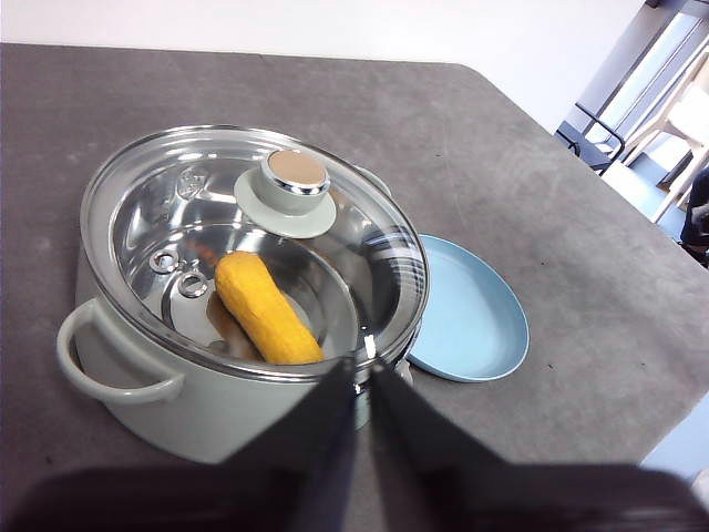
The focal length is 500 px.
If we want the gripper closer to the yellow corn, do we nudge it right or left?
Left.
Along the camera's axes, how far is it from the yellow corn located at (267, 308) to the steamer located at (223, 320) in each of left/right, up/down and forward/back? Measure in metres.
Left 0.041 metres, down 0.012 metres, forward 0.031 metres.
